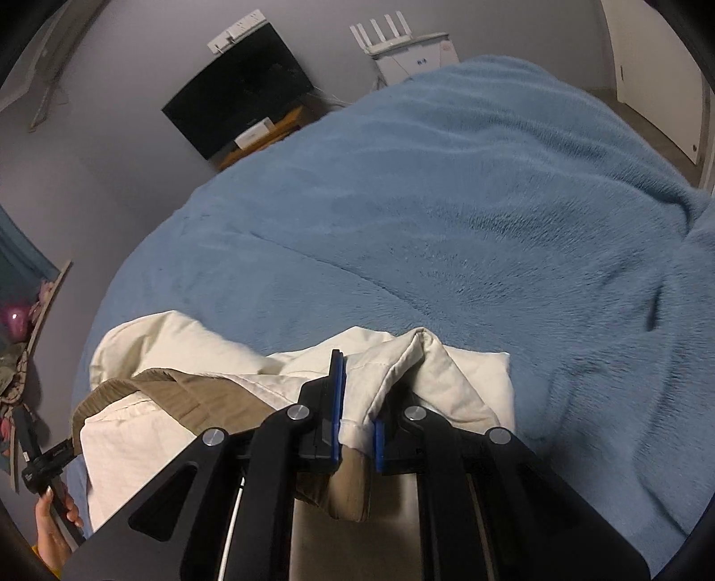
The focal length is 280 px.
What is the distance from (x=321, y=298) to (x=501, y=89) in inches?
15.67

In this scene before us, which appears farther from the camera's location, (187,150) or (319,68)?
(187,150)

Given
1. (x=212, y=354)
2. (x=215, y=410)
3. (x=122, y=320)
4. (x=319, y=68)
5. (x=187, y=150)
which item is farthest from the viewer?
(x=187, y=150)

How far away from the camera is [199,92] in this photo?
890 mm

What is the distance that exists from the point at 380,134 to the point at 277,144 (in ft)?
1.158

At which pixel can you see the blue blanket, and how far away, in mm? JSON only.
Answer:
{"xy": [491, 223], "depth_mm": 213}

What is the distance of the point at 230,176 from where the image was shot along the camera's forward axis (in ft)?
2.013

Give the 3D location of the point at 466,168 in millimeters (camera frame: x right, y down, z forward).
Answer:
(115, -133, 254)

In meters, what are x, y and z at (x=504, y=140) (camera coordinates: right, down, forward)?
(0.165, -0.172, 0.242)

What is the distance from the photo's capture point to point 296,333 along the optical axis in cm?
24.0

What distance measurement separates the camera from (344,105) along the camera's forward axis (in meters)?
1.123

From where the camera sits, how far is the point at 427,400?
98 millimetres

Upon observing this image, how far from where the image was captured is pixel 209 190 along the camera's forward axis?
2.071ft

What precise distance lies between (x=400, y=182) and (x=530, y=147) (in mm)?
156

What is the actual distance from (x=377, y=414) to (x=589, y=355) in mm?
139

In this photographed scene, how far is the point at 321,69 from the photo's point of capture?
0.959 meters

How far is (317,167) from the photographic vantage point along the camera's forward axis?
0.410m

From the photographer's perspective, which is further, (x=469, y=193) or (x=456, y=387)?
(x=469, y=193)
